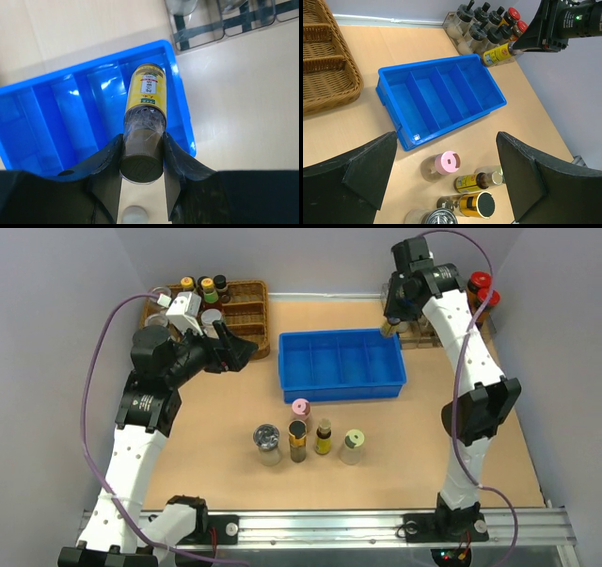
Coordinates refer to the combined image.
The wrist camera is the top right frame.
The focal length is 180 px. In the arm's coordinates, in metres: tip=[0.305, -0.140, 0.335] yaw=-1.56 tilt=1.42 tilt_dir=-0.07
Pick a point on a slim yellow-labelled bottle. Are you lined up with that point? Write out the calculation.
Slim yellow-labelled bottle: at (498, 54)
Where the gripper would land if it went straight down: (385, 186)
Offset right in the image ≈ 0.201 m
Offset up in the image ≈ 0.313 m
Image right, in the arm's axes = (cos(yaw), sin(yaw)) = (cos(-1.56), sin(-1.56)) = (0.011, -1.000)
Image up, in the arm's axes = (-sin(yaw), cos(yaw)) = (1.000, 0.011)
Move = offset right × image right + offset up × image up = 0.201 × (0.011, -1.000) + 0.313 × (1.000, 0.011) = (0.315, -0.198) m
New position = tip + move = (0.305, -0.140) + (0.315, -0.198) = (0.620, -0.338) m
Length of the move = √(0.315² + (-0.198)²) = 0.372 m
Lined up (within 0.02 m)? 0.372 ≥ 0.02, so no
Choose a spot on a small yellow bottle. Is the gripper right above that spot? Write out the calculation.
Small yellow bottle: at (472, 182)
Where the gripper would land if it went straight down: (385, 186)
Offset right in the image ≈ 0.176 m
Offset up in the image ≈ 0.010 m
Image right, in the arm's axes = (cos(yaw), sin(yaw)) = (cos(-1.56), sin(-1.56)) = (0.011, -1.000)
Image up, in the arm's axes = (-sin(yaw), cos(yaw)) = (1.000, 0.011)
Move = offset right × image right + offset up × image up = 0.176 × (0.011, -1.000) + 0.010 × (1.000, 0.011) = (0.012, -0.176) m
New position = tip + move = (0.305, -0.140) + (0.012, -0.176) = (0.317, -0.316) m
Length of the move = √(0.012² + (-0.176)²) = 0.176 m
Lined up (within 0.02 m)? 0.176 ≥ 0.02, so no
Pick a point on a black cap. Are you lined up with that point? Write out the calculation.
Black cap: at (479, 204)
Where the gripper would land if it went straight down: (385, 186)
Offset right in the image ≈ 0.137 m
Offset up in the image ≈ -0.041 m
Image right, in the arm's axes = (cos(yaw), sin(yaw)) = (cos(-1.56), sin(-1.56)) = (0.011, -1.000)
Image up, in the arm's axes = (-sin(yaw), cos(yaw)) = (1.000, 0.011)
Move = offset right × image right + offset up × image up = 0.137 × (0.011, -1.000) + (-0.041) × (1.000, 0.011) = (-0.039, -0.137) m
New position = tip + move = (0.305, -0.140) + (-0.039, -0.137) = (0.266, -0.277) m
Length of the move = √((-0.039)² + (-0.137)²) = 0.142 m
Lined up (within 0.02 m)? 0.142 ≥ 0.02, so no
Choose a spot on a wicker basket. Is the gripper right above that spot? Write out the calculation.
Wicker basket: at (331, 70)
Where the gripper would land if it went straight down: (385, 186)
Offset right in the image ≈ -0.173 m
Offset up in the image ≈ 0.253 m
Image right, in the arm's axes = (cos(yaw), sin(yaw)) = (cos(-1.56), sin(-1.56)) = (0.011, -1.000)
Image up, in the arm's axes = (-sin(yaw), cos(yaw)) = (1.000, 0.011)
Move = offset right × image right + offset up × image up = -0.173 × (0.011, -1.000) + 0.253 × (1.000, 0.011) = (0.251, 0.176) m
New position = tip + move = (0.305, -0.140) + (0.251, 0.176) = (0.556, 0.036) m
Length of the move = √(0.251² + 0.176²) = 0.307 m
Lined up (within 0.02 m)? 0.307 ≥ 0.02, so no
